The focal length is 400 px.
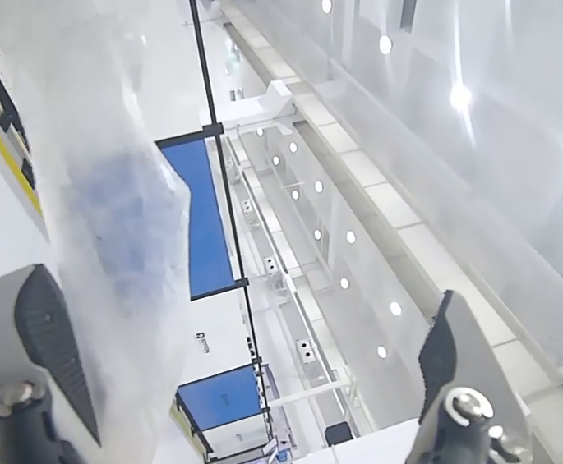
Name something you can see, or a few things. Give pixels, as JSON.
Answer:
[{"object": "tape strip", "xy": [101, 187]}]

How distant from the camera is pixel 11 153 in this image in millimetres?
2004

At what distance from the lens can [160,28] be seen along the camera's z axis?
1928mm

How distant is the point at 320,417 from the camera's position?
235.03 inches

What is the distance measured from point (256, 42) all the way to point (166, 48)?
702.8 cm

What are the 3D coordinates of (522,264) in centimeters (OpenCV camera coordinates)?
(276.9, 37.8, 466.4)

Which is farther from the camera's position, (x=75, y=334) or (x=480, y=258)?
(x=480, y=258)

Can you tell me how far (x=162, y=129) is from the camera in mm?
2242

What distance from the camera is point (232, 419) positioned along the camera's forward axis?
4.29m

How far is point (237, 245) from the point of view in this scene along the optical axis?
9.611 ft

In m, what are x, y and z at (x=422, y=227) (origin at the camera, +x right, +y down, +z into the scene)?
(2.023, -0.045, 5.839)

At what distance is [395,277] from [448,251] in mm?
837

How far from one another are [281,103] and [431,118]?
292.4 cm

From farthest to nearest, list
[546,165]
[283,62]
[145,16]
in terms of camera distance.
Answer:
[283,62], [546,165], [145,16]

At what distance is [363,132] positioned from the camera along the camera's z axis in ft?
22.38

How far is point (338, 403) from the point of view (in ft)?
20.30

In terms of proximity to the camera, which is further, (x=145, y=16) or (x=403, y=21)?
(x=403, y=21)

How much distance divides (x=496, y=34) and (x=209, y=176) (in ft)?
11.87
